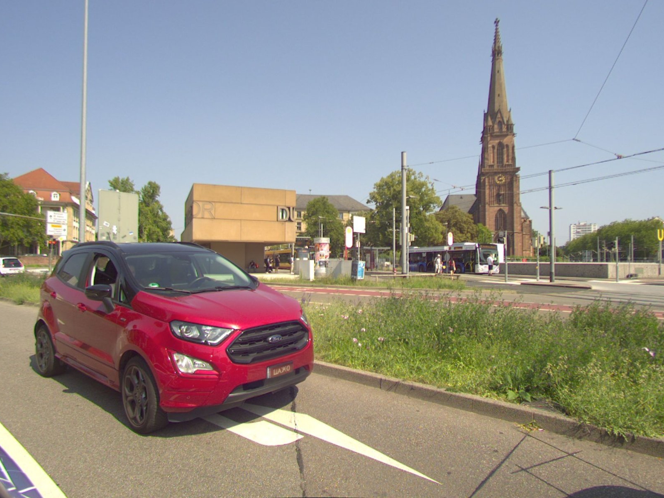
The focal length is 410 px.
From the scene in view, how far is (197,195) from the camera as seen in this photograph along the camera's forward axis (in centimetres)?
3471

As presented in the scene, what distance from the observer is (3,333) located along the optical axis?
311 inches

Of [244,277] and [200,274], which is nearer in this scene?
[244,277]

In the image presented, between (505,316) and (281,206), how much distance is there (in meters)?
32.3

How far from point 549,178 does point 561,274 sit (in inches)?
675

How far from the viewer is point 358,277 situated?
66.8 feet

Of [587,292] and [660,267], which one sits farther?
[660,267]

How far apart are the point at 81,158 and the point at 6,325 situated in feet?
21.5

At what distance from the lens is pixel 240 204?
3612 cm

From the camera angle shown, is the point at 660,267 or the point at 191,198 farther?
the point at 660,267

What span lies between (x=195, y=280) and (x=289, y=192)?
3337cm

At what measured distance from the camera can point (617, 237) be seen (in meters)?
33.2

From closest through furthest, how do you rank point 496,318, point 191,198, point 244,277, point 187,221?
1. point 244,277
2. point 496,318
3. point 191,198
4. point 187,221

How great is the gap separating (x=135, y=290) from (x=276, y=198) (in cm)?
3420

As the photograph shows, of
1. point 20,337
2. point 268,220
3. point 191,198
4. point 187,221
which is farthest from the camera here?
point 187,221

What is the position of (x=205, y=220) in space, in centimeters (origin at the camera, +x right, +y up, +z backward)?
(-1083, 240, -3496)

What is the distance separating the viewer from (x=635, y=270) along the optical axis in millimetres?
38051

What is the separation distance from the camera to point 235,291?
4.12 metres

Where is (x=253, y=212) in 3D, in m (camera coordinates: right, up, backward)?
(-7.04, 3.12, -36.56)

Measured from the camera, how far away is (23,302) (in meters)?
12.5

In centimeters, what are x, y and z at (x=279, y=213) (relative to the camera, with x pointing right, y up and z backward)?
(-487, 318, -3751)

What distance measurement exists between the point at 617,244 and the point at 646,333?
110 feet

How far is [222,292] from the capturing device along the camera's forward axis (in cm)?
388
